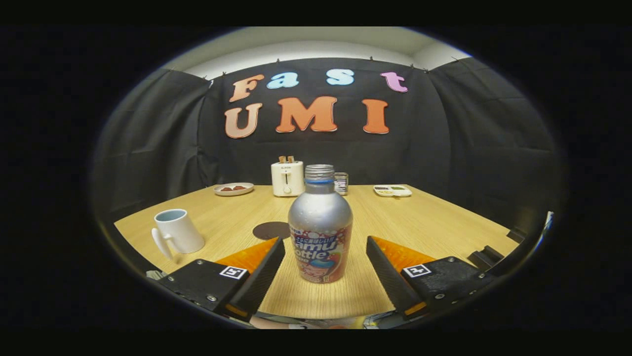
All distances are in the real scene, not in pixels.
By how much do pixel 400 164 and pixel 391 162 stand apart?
59mm

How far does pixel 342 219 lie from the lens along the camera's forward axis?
157 mm

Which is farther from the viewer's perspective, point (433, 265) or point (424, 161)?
point (424, 161)

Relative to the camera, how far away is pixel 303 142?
85.5cm

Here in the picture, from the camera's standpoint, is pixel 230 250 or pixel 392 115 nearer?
pixel 230 250

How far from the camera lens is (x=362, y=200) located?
0.602 metres

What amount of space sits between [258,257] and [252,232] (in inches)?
10.99

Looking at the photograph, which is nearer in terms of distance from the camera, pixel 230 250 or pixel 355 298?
pixel 355 298

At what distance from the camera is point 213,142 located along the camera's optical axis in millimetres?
838

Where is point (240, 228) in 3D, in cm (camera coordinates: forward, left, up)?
(36.1, 20.4, -12.6)

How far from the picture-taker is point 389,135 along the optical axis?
32.51 inches

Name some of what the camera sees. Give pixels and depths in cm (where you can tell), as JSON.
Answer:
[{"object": "toaster", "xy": [287, 178], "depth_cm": 61.0}, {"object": "dark round coaster", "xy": [270, 230], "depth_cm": 37.0}, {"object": "bottle", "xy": [320, 225], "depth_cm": 15.1}, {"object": "wooden table", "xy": [434, 222], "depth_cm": 35.5}, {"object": "white cup", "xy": [177, 232]}]

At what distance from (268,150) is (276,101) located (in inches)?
13.78

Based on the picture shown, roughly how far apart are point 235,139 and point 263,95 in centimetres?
36.1

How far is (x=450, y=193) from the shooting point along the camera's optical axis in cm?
82.2

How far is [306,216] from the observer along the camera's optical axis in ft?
0.502

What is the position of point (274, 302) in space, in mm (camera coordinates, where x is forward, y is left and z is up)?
(146, 60, -174)

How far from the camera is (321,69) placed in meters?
0.762
